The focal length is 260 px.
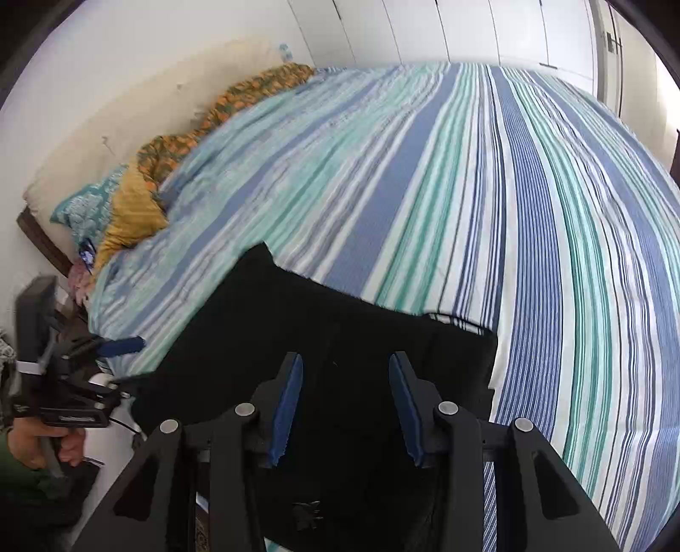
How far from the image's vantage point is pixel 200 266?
36.7cm

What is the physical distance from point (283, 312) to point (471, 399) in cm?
17.8

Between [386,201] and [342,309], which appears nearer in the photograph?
[342,309]

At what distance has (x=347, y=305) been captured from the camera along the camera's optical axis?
229 millimetres

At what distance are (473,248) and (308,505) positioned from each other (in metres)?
0.263

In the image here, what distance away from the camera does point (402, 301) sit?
230 mm

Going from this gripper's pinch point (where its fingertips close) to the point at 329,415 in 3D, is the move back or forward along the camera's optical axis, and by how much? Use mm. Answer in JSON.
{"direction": "forward", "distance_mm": 44}

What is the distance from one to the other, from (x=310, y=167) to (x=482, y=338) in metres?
0.398

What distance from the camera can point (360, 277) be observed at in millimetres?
260

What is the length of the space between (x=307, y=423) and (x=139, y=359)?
0.272 meters

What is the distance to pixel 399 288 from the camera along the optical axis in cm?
23.9

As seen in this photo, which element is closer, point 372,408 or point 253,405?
point 253,405

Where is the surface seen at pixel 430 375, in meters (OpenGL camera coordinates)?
(0.062, -0.059, -0.173)

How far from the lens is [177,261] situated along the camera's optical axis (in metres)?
0.407

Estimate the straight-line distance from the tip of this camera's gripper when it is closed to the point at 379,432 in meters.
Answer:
0.068

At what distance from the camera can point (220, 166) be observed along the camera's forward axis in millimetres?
612

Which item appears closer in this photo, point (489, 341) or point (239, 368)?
point (489, 341)

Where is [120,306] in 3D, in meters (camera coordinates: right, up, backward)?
(-0.450, -0.028, -0.386)

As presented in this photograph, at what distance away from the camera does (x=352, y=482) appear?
0.457 ft

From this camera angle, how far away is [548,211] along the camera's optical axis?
22.7 centimetres

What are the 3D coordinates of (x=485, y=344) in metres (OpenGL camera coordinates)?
(0.107, -0.039, -0.175)

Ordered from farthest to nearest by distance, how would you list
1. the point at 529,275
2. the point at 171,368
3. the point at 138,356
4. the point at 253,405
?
the point at 138,356
the point at 171,368
the point at 529,275
the point at 253,405

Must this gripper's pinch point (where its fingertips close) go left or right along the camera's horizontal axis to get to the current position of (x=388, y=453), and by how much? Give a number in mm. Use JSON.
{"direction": "right", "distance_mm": 28}

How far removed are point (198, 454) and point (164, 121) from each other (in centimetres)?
125.3

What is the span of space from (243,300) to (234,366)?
0.077 m

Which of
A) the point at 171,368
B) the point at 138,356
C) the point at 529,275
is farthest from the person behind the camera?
the point at 138,356

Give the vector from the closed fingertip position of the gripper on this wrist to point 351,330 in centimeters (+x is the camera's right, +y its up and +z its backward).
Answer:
(0.5, 0.6, -8.5)
